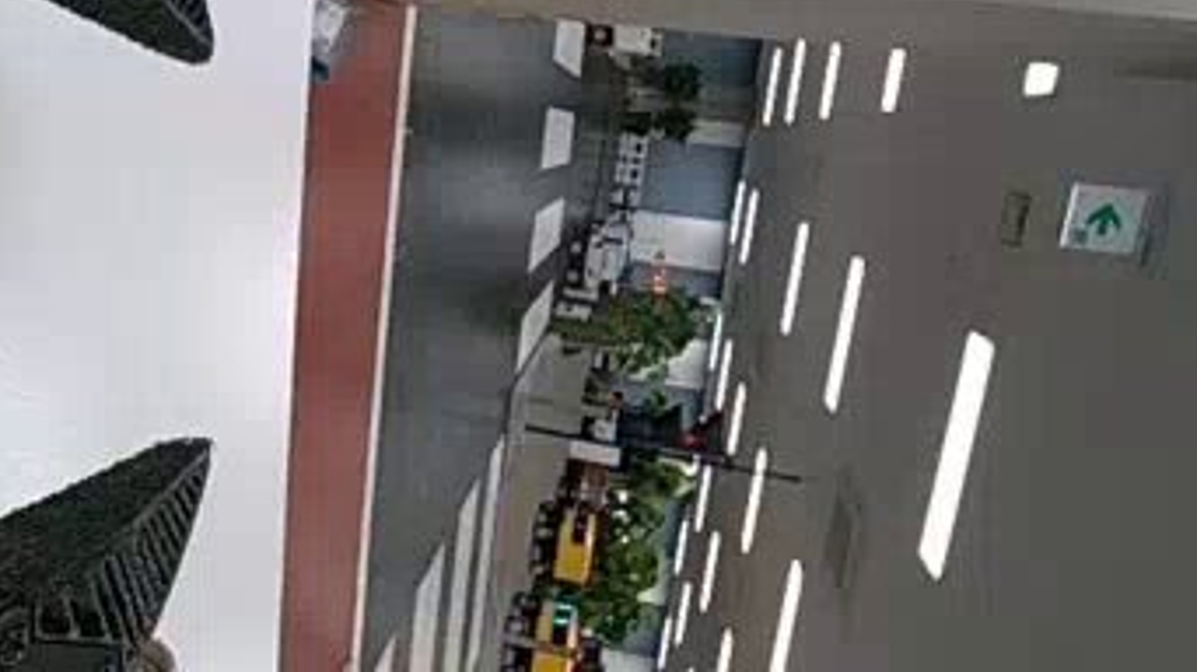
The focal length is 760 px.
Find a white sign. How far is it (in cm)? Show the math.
Pixel: (1107, 222)
Opposite edges: (1103, 253), (1109, 187)
Apparent span = sqrt((1109 - 1103)**2 + (253 - 187)**2) = 66 px
Actual span ~ 22.5 cm
Depth = focal length * actual span / apparent span = 760 * 22.5 / 66 = 259.1 cm
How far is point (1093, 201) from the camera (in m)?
2.54
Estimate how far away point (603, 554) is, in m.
9.72
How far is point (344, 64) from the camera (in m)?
2.50
